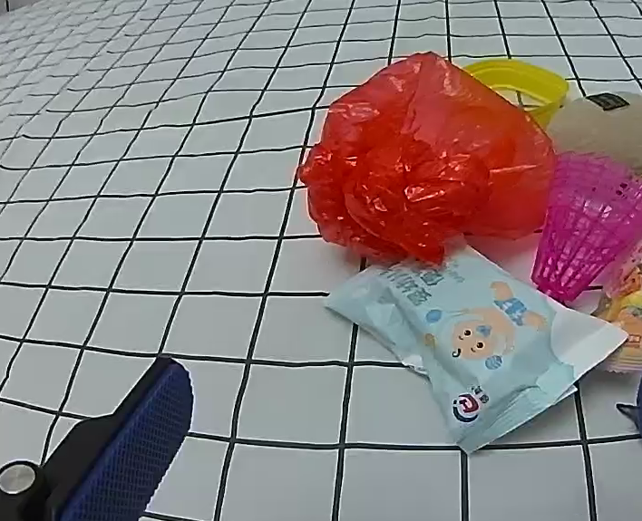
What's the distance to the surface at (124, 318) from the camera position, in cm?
It's about 28 cm away.
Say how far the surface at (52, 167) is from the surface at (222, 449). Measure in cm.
Looks like 28 cm.
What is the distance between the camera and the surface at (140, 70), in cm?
Somewhere near 48 cm.
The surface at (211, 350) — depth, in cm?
Approximately 25 cm.
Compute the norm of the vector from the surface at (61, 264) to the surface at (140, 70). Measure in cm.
Close to 24 cm.
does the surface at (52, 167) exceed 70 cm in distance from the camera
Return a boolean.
false
